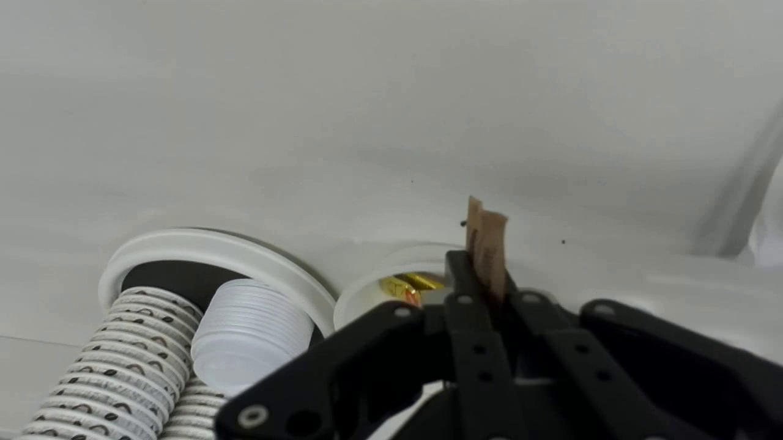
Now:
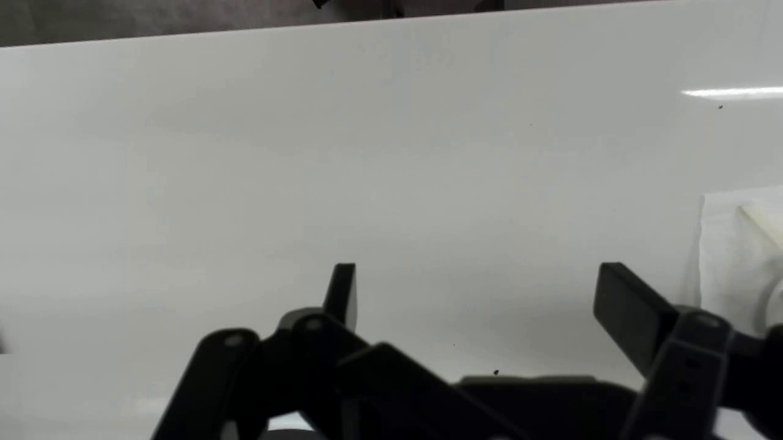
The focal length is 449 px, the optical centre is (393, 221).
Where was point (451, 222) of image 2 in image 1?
out of view
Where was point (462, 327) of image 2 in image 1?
[416, 160]
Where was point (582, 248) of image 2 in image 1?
[617, 56]
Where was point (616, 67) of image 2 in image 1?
out of view
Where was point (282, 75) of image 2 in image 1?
out of view
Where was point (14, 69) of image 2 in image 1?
out of view
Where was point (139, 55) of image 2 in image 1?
out of view
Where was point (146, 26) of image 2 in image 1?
out of view
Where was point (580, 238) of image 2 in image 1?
[621, 37]
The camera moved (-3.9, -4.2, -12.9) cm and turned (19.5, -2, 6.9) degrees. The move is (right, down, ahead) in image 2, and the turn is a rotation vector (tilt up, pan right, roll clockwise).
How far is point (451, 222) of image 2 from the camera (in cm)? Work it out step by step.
Same point in image 1: out of view, so can't triangulate
Estimated depth ≈ 39.2 cm
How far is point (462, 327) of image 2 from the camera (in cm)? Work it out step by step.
Same point in image 1: (416, 160)
Lens distortion: small
Corrected for the turn = (416, 160) rotated by (-19.5, 2, -6.9) degrees = (434, 311)
Parallax in x = 434 - 462 = -28 px
Pixels from centre = 434 - 393 = 41 px
Depth = (focal length · move right - pixels from centre · move ahead) / parallax = (449 · (-3.9) - 41 · (-12.9)) / (-28) = (-1751.1 - (-528.9)) / (-28) = -1222.2 / (-28) = 43.6 cm
